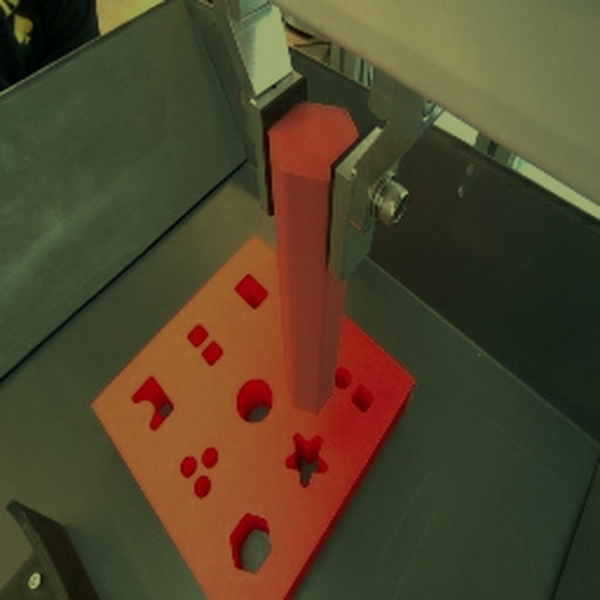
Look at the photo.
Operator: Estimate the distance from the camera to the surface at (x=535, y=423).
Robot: The image puts the surface at (x=535, y=423) at a depth of 15.0 in.
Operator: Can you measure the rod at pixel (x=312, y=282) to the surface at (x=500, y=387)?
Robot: The estimated distance from the surface at (x=500, y=387) to the rod at pixel (x=312, y=282) is 13.4 in.
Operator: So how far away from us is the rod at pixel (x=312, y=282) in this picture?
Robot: The camera sees the rod at pixel (x=312, y=282) at a depth of 6.0 in.
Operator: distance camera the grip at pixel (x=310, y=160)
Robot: The image puts the grip at pixel (x=310, y=160) at a depth of 4.7 in.
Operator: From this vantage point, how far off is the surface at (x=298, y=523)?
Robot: Along the camera's viewing axis, the surface at (x=298, y=523) is 11.9 in out.
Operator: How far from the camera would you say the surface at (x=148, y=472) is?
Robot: The surface at (x=148, y=472) appears at a camera distance of 12.9 in.
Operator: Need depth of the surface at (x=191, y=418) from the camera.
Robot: In camera coordinates, the surface at (x=191, y=418) has a depth of 13.7 in.
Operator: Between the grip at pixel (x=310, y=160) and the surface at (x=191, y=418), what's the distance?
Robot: In the real scene, the grip at pixel (x=310, y=160) and the surface at (x=191, y=418) are separated by 10.9 in, point to point.
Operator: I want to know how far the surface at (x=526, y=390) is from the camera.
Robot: From the viewpoint of this photo, the surface at (x=526, y=390) is 15.6 in away.
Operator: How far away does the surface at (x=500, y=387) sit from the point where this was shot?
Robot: The z-distance from the camera to the surface at (x=500, y=387) is 15.7 in.
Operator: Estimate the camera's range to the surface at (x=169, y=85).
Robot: In this image, the depth of the surface at (x=169, y=85) is roughly 20.8 in.
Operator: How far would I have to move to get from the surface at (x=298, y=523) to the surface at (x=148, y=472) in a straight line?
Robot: The distance of the surface at (x=298, y=523) from the surface at (x=148, y=472) is about 5.5 in.
